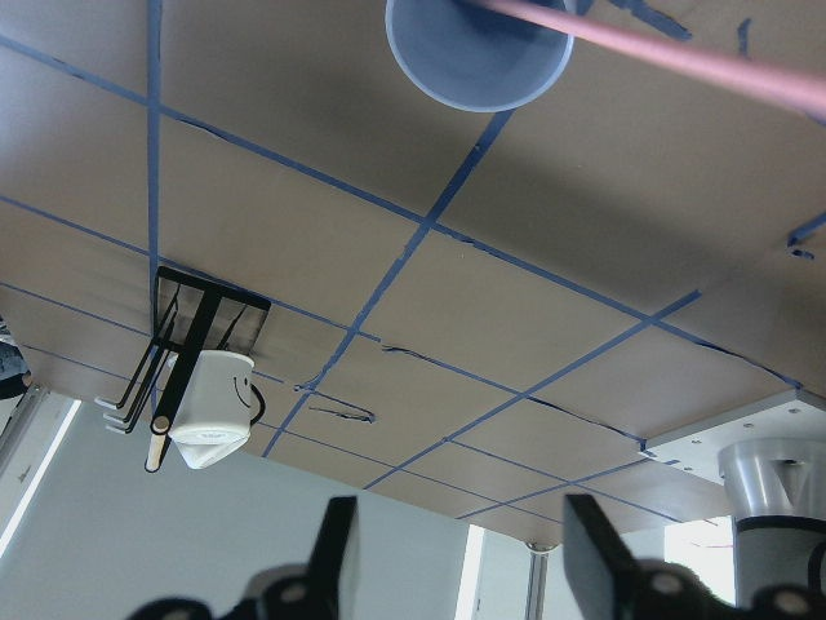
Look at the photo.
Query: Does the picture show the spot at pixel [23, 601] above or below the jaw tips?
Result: below
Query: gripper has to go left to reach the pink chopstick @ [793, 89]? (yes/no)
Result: no
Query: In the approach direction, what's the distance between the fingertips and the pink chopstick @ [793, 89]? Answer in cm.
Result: 9.1 cm
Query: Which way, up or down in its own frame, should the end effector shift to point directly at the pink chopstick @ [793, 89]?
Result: up
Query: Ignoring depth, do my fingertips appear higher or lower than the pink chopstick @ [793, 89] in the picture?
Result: lower
